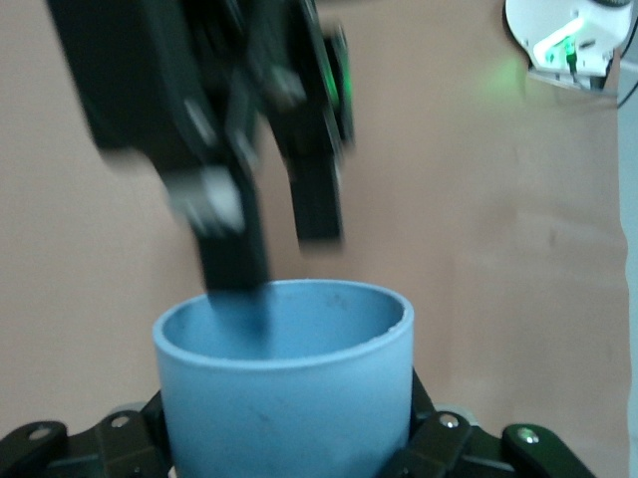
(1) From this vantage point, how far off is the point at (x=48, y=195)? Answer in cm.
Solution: Its depth is about 42 centimeters.
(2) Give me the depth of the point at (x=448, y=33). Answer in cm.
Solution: That's 61 centimeters.
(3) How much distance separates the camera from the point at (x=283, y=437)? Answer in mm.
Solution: Approximately 91 millimeters.
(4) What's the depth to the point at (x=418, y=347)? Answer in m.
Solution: Roughly 0.53 meters from the viewpoint.
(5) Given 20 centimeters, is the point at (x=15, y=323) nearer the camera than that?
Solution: no
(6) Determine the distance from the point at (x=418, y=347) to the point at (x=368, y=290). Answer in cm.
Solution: Just about 42 centimeters.
